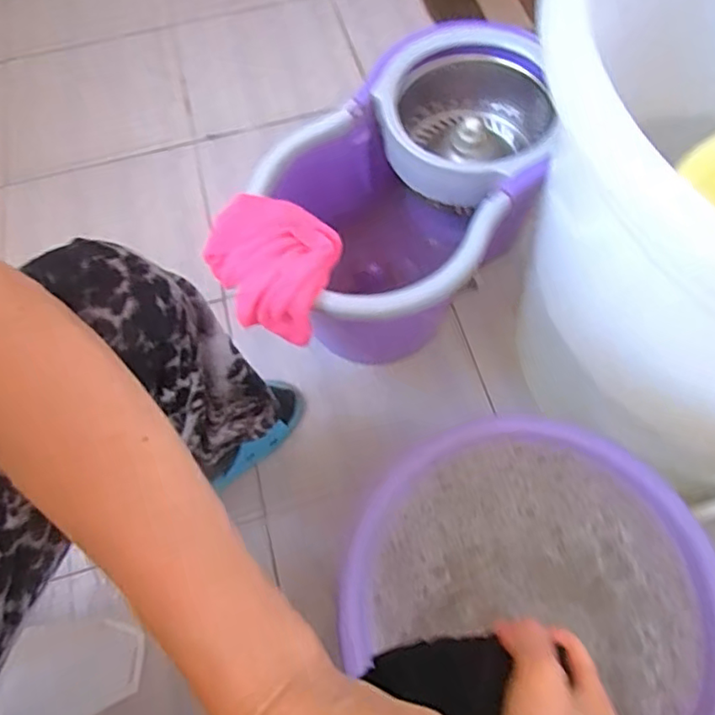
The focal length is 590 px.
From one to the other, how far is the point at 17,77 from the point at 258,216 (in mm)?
788

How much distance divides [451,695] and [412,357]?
1.640 ft

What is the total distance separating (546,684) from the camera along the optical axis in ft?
0.968

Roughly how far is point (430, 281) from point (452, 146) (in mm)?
264

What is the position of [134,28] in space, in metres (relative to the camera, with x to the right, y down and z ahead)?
(-0.418, -0.621, 1.077)

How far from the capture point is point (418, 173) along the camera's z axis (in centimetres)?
65.1

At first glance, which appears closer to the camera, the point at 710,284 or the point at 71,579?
the point at 710,284

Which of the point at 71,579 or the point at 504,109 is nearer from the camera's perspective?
the point at 71,579

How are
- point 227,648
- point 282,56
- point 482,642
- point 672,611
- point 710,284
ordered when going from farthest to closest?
point 282,56, point 672,611, point 482,642, point 710,284, point 227,648

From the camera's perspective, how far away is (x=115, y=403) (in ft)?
0.805

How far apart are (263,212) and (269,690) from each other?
44.0 cm

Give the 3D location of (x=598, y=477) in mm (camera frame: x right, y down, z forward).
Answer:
(246, 121, 599)

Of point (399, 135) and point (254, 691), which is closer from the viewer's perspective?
point (254, 691)

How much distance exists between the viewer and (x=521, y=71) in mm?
704

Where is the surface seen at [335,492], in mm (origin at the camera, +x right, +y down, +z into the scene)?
(-25, 158, 721)

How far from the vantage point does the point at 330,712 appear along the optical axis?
243 mm

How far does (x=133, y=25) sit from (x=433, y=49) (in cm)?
68.6

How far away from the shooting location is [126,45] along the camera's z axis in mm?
1075

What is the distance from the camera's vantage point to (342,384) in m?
0.782

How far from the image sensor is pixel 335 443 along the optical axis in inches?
29.64

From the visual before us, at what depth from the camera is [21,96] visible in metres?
1.050

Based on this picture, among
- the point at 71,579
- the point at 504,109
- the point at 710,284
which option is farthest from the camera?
the point at 504,109

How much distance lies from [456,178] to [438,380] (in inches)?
10.24
